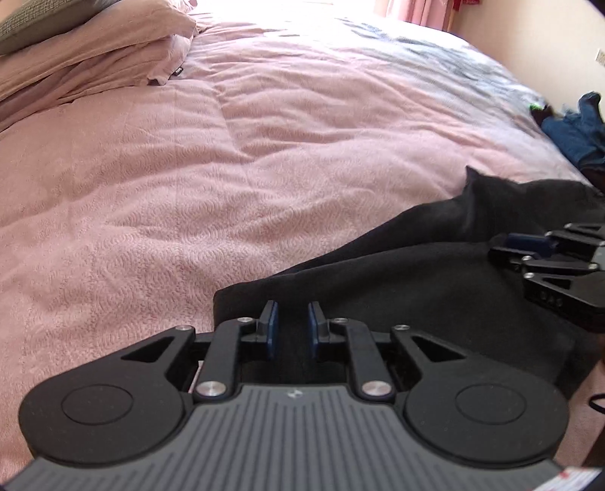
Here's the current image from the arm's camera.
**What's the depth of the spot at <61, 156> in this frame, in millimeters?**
Around 280 mm.

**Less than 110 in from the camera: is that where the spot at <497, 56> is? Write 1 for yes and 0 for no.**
1

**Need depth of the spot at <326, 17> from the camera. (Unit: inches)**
About 32.9 in from the camera.

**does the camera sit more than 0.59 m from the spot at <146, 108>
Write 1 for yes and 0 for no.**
0

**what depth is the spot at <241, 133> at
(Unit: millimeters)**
Depth: 328 mm.

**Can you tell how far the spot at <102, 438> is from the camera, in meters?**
Somewhere near 0.037 m.

